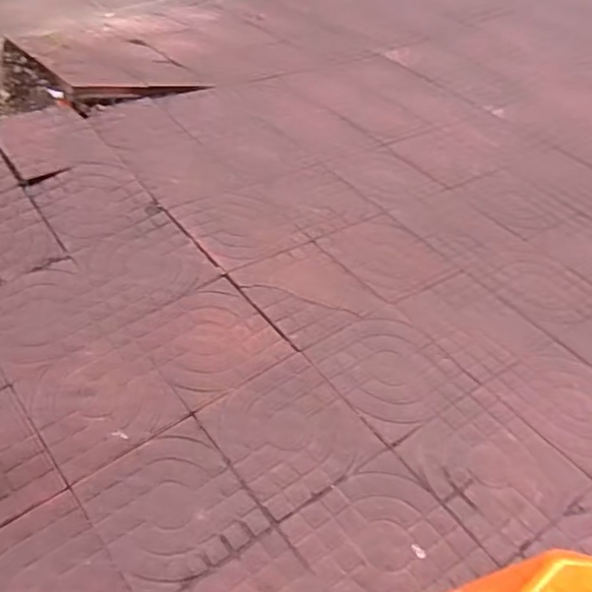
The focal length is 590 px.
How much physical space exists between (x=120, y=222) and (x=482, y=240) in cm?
83.8

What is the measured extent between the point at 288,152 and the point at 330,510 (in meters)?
0.98

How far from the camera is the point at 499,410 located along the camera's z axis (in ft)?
3.68

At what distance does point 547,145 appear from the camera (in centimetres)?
183.9

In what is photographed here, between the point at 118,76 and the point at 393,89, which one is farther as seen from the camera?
the point at 393,89

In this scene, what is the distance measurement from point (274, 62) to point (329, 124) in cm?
40.6

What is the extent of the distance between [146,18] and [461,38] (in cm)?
110.3

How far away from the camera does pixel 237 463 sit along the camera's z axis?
964mm

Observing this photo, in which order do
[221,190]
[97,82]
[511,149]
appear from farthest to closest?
[511,149]
[97,82]
[221,190]

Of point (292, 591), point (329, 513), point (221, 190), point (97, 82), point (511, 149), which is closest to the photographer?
point (292, 591)

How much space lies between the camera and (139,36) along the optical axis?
1991mm

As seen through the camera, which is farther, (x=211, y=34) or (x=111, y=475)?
(x=211, y=34)

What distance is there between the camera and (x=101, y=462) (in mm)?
922

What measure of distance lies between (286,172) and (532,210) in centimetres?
62.7

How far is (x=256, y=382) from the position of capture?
107.2cm

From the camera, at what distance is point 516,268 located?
144.1cm

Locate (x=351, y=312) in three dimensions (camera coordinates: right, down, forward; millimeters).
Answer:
(103, 39, 1225)

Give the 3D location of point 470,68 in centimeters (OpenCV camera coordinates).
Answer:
(54.3, -72.3, 215.0)

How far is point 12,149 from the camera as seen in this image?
1349 millimetres

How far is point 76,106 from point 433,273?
98.4cm

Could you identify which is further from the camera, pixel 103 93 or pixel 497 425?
pixel 103 93

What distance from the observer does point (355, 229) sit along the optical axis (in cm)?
141.1

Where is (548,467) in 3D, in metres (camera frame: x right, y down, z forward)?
(0.419, 0.296, 1.061)
